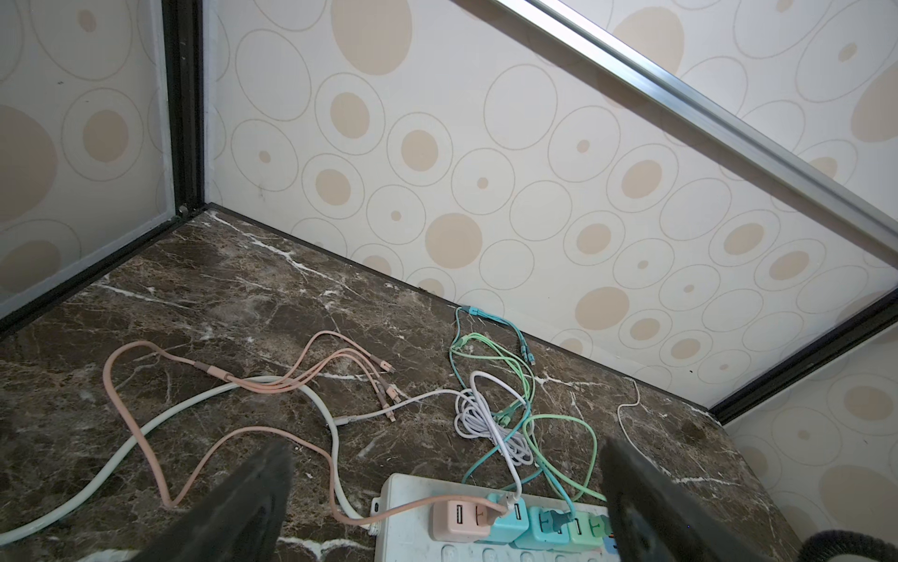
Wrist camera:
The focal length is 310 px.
Prompt: Please give the horizontal and the vertical move that line up the jaws with the long white power strip at pixel (407, 543).
Response: 0.03 m left, 0.23 m down

